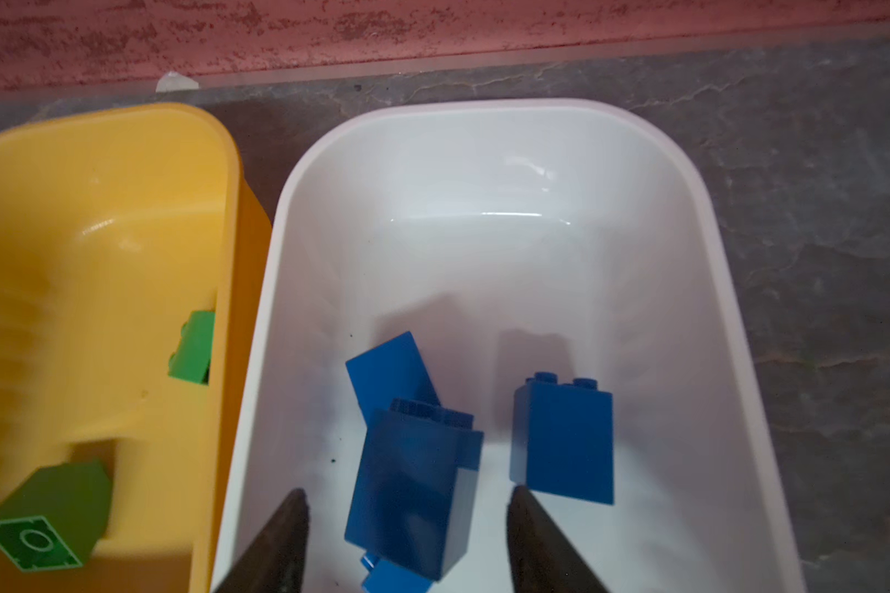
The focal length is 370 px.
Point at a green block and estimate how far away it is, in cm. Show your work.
Pixel: (48, 524)
Edge pixels: (27, 479), (91, 550)
Apparent span = √((91 − 27)² + (550 − 479)²) = 96 px
Physical span ≈ 4.4 cm
Depth = focal length × physical span ÷ apparent span = 370 × 4.4 ÷ 96 = 17.0 cm
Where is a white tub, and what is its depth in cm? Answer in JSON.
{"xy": [506, 229], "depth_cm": 20.3}
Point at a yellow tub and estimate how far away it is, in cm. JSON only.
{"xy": [92, 226], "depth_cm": 23.1}
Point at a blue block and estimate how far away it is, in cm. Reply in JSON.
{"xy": [561, 462], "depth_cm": 14.0}
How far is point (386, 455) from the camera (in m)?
0.119
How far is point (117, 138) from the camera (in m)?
0.191
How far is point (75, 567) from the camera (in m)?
0.177
